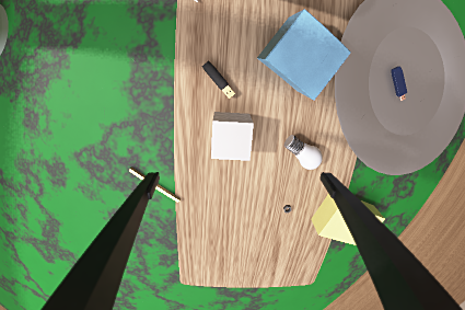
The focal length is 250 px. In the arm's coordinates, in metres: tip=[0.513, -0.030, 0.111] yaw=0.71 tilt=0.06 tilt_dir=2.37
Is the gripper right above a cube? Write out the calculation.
Cube: pixel (231, 136)
Where the gripper would land: (232, 109)
Gap right in the picture: about -0.003 m
Gap up in the picture: about -0.017 m
Picture right, in the arm's axes = (cos(yaw), sin(yaw)) = (cos(0.71), sin(0.71)) = (0.758, 0.652)
Picture up, in the arm's axes = (-sin(yaw), cos(yaw)) = (-0.652, 0.758)
Move = gap right * picture right + gap up * picture up = -0.003 * (0.758, 0.652) + (-0.017) * (-0.652, 0.758) = (0.009, -0.015) m
New position = tip + move = (0.513, -0.030) + (0.009, -0.015) = (0.522, -0.045) m
Distance to move = sqrt(0.009^2 + (-0.015)^2) = 0.017 m
Lined up (within 0.02 m)? 0.017 < 0.02, so yes
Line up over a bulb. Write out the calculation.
Bulb: pixel (304, 152)
Where the gripper would land: (232, 109)
Gap right in the picture: about 0.078 m
Gap up in the picture: about -0.041 m
Picture right, in the arm's axes = (cos(yaw), sin(yaw)) = (cos(0.71), sin(0.71)) = (0.758, 0.652)
Picture up, in the arm's axes = (-sin(yaw), cos(yaw)) = (-0.652, 0.758)
Move = gap right * picture right + gap up * picture up = 0.078 * (0.758, 0.652) + (-0.041) * (-0.652, 0.758) = (0.086, 0.020) m
New position = tip + move = (0.513, -0.030) + (0.086, 0.020) = (0.599, -0.010) m
Distance to move = sqrt(0.086^2 + 0.020^2) = 0.088 m
Lined up to begin with (within 0.02 m)? 0.088 >= 0.02, so no
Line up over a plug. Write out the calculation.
Plug: pixel (218, 79)
Where the gripper would land: (232, 109)
Gap right in the picture: about -0.015 m
Gap up in the picture: about 0.034 m
Picture right, in the arm's axes = (cos(yaw), sin(yaw)) = (cos(0.71), sin(0.71)) = (0.758, 0.652)
Picture up, in the arm's axes = (-sin(yaw), cos(yaw)) = (-0.652, 0.758)
Move = gap right * picture right + gap up * picture up = -0.015 * (0.758, 0.652) + 0.034 * (-0.652, 0.758) = (-0.034, 0.016) m
New position = tip + move = (0.513, -0.030) + (-0.034, 0.016) = (0.479, -0.014) m
Distance to move = sqrt((-0.034)^2 + 0.016^2) = 0.038 m
Lined up to begin with (within 0.02 m)? 0.038 >= 0.02, so no
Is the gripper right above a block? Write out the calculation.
Block: pixel (304, 54)
Where the gripper would land: (232, 109)
Gap right in the picture: about 0.058 m
Gap up in the picture: about 0.063 m
Picture right, in the arm's axes = (cos(yaw), sin(yaw)) = (cos(0.71), sin(0.71)) = (0.758, 0.652)
Picture up, in the arm's axes = (-sin(yaw), cos(yaw)) = (-0.652, 0.758)
Move = gap right * picture right + gap up * picture up = 0.058 * (0.758, 0.652) + 0.063 * (-0.652, 0.758) = (0.003, 0.086) m
New position = tip + move = (0.513, -0.030) + (0.003, 0.086) = (0.516, 0.056) m
Distance to move = sqrt(0.003^2 + 0.086^2) = 0.086 m
Lined up (within 0.02 m)? 0.086 >= 0.02, so no
